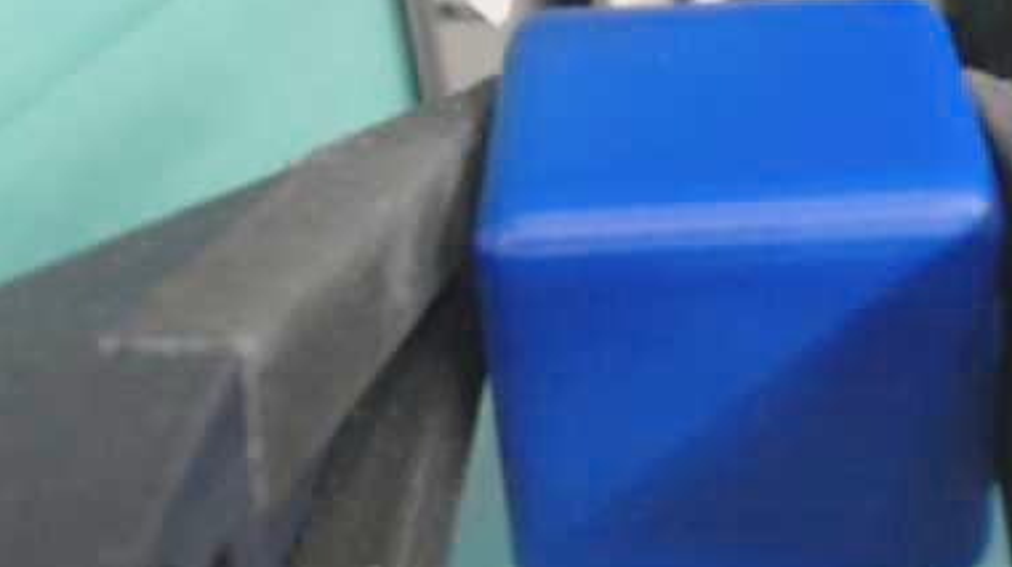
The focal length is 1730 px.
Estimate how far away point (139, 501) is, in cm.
7.9
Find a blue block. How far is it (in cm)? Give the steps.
Position in the image: (739, 243)
Opposite edges: (482, 314), (993, 287)
Span in pixels = √((993 − 482)² + (314 − 287)²) = 512 px
Physical span ≈ 3.8 cm
Distance from the camera = focal length × physical span / span in pixels = 1730 × 3.8 / 512 = 12.8 cm
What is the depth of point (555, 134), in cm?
13.5
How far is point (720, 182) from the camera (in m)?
0.13
